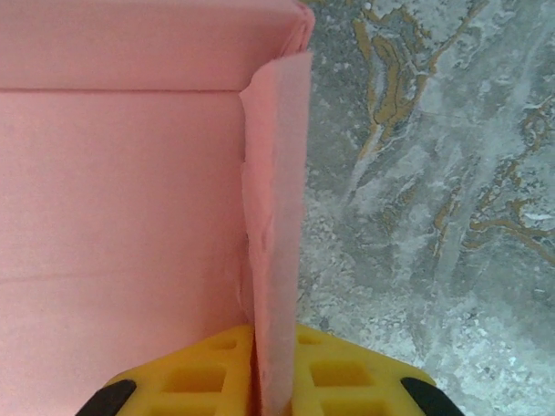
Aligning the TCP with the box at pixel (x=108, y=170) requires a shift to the left.
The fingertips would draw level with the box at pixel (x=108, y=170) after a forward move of 0.9 centimetres.
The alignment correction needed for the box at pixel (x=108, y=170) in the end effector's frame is 3.7 centimetres left and 4.4 centimetres up.
